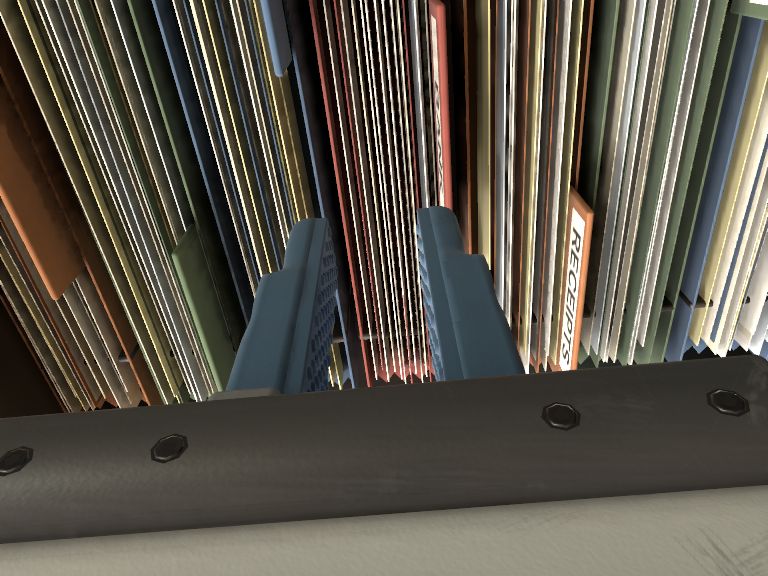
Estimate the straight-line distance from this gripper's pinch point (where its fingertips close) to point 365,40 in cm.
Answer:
9.4

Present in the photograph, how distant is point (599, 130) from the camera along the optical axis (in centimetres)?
24.1

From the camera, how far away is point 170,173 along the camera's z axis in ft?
0.802

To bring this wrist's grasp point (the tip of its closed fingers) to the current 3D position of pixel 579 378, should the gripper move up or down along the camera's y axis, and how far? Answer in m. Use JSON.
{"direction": "down", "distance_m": 0.026}

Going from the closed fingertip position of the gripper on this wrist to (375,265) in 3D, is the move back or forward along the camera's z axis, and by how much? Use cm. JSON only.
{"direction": "forward", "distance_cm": 10.5}

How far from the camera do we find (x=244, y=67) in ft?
0.717

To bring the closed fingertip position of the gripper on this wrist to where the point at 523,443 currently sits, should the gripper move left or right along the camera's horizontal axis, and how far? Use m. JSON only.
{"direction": "right", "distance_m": 0.019}

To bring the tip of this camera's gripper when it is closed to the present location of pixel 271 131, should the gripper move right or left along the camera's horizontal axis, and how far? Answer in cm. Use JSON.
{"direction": "left", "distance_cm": 4.6}

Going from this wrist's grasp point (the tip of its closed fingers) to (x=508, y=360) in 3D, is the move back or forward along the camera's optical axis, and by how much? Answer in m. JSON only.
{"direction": "back", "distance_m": 0.064}

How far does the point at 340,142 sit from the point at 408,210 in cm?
4.4

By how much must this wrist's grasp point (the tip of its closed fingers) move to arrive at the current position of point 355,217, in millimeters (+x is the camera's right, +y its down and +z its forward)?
(-11, -19, 95)

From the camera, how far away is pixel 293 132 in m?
0.238

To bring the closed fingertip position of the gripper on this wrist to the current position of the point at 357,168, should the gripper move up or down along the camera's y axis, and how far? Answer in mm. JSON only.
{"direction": "up", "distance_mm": 38}

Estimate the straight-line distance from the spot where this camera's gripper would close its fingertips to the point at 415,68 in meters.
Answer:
0.099

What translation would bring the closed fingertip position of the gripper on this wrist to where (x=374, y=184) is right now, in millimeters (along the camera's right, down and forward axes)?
(-2, -32, 83)

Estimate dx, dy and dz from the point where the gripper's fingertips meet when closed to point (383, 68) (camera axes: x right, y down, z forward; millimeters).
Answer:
(2, -77, 65)

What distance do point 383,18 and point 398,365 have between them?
0.186m

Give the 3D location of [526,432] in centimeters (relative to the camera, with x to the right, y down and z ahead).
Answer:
(1.8, 1.8, 6.9)

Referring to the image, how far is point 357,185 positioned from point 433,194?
0.037 meters

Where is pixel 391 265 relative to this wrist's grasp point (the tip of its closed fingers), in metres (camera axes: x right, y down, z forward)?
(0.006, 0.002, 0.126)
